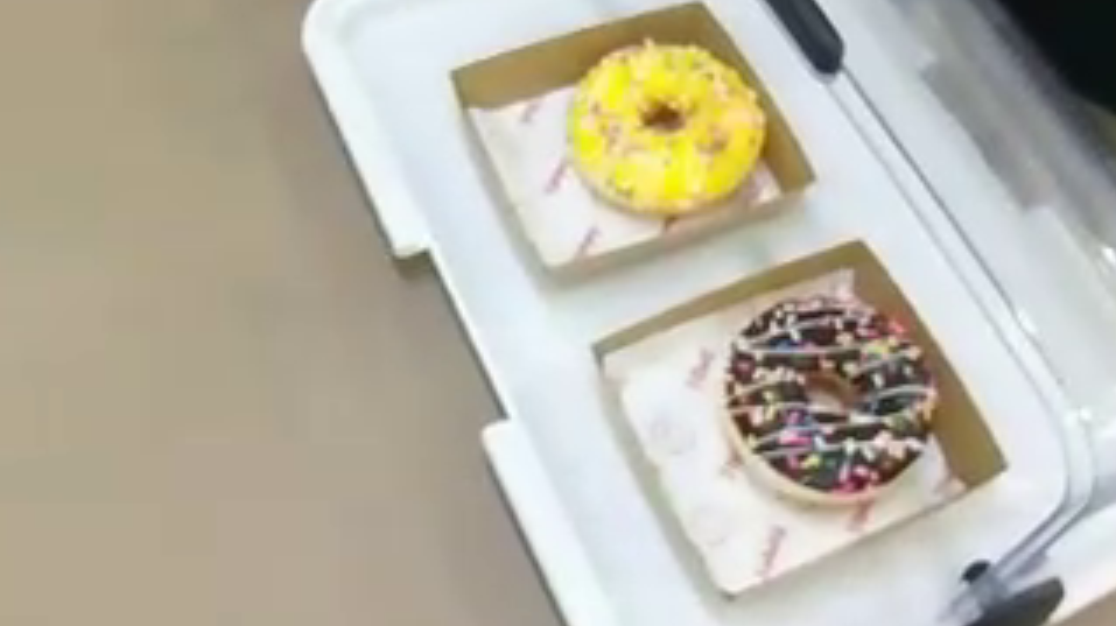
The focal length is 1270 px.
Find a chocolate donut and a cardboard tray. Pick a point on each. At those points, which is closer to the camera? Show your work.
Chocolate donut: pixel (827, 386), depth ~ 52.9 cm
Cardboard tray: pixel (509, 78), depth ~ 62.9 cm
Comparison: 52.9 < 62.9
Closer: chocolate donut
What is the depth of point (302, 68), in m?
0.660
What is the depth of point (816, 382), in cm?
53.0
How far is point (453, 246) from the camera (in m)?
0.592
